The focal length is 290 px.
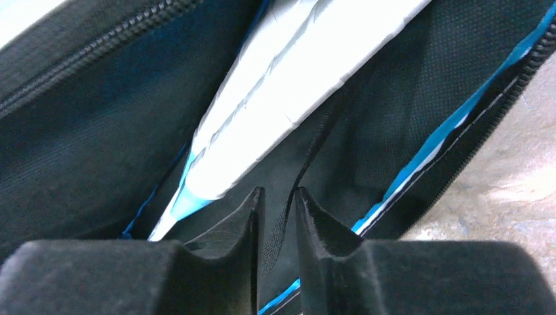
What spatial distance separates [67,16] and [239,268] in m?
0.089

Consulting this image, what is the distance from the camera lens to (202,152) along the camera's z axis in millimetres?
150

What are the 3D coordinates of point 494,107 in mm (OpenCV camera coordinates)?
(84, -22, 113)

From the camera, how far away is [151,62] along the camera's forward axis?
0.113m

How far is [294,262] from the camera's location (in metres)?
0.191

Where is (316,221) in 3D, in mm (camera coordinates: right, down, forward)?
(11, 20, 96)

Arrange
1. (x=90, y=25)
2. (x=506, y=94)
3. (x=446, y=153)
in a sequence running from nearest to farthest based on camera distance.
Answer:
(x=90, y=25) < (x=506, y=94) < (x=446, y=153)

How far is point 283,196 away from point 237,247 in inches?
4.46

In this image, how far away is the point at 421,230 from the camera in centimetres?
15.0

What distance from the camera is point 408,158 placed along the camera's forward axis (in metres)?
0.143

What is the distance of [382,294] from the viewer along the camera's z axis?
0.036 meters

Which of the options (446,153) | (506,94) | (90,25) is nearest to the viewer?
(90,25)

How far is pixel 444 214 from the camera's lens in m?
0.142

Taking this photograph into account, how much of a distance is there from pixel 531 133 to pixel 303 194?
0.326 ft

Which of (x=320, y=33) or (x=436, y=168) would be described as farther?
(x=436, y=168)

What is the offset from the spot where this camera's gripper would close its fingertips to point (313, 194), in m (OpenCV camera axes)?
(0.021, 0.005, 0.032)

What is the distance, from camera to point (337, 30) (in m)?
0.093

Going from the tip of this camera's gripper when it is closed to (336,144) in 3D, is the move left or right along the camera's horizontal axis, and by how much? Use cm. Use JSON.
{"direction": "right", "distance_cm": 3.2}

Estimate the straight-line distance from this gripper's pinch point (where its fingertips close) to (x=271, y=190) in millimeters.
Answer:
44

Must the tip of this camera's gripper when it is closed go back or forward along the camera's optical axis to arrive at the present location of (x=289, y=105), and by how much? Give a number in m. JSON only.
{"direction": "back", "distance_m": 0.038}

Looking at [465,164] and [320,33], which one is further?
[465,164]

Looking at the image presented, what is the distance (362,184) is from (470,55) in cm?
8.0

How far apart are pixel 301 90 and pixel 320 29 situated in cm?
2.2

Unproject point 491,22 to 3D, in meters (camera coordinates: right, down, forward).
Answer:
(0.077, -0.052, 0.104)

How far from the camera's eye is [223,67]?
0.138m

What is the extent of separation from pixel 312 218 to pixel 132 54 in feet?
0.291
